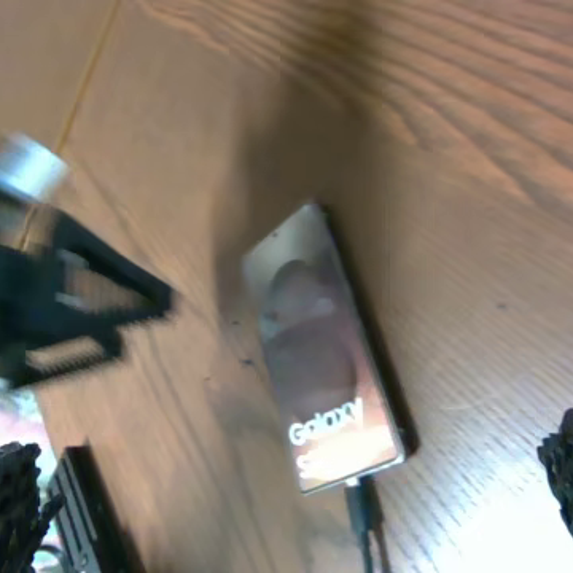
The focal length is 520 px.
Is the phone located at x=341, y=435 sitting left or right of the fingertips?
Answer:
right
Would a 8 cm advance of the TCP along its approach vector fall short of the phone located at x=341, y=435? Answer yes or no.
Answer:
yes
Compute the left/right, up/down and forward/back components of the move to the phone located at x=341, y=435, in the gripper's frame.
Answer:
right: 3.5 cm / down: 11.9 cm / forward: 14.8 cm
